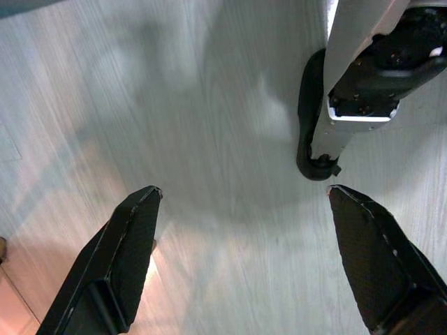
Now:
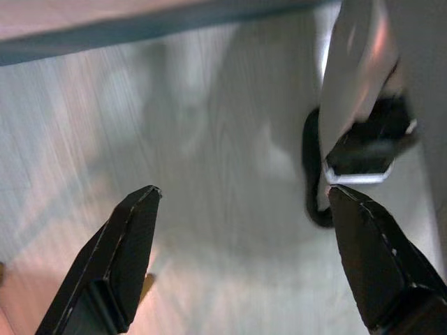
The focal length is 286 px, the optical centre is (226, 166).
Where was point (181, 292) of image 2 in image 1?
[183, 255]
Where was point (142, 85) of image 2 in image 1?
[123, 39]
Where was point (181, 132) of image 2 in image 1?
[170, 89]
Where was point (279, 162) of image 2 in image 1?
[274, 114]
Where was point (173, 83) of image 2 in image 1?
[157, 34]
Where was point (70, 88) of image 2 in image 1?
[48, 49]
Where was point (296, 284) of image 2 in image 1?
[298, 239]
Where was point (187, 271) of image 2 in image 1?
[188, 233]
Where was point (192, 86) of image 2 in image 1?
[177, 36]
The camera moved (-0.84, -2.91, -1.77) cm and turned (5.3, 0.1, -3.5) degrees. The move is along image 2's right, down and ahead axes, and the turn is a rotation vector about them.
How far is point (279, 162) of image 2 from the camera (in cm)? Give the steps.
Same point in image 1: (274, 114)
Lens distortion: small
Without the rotation = (274, 114) rotated by (-5.3, -0.1, 3.5) degrees = (275, 144)
Shift in y = 144 - 162 = -18 px
Pixels from centre = 144 - 166 = -22 px
Depth = (focal length * move down - pixels from centre * move ahead) / shift = (286 * (-2.91) - (-22) * (-1.77)) / (-18) = (-832.26 - 38.94) / (-18) = -871.2 / (-18) = 48.4 cm
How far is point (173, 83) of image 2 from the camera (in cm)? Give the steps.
Same point in image 1: (157, 34)
Lens distortion: small
Without the rotation = (157, 34) rotated by (-5.3, -0.1, 3.5) degrees = (166, 61)
Shift in y = 61 - 83 = -22 px
Pixels from centre = 61 - 166 = -105 px
Depth = (focal length * move down - pixels from centre * move ahead) / shift = (286 * (-2.91) - (-105) * (-1.77)) / (-22) = (-832.26 - 185.85) / (-22) = -1018.11 / (-22) = 46.3 cm
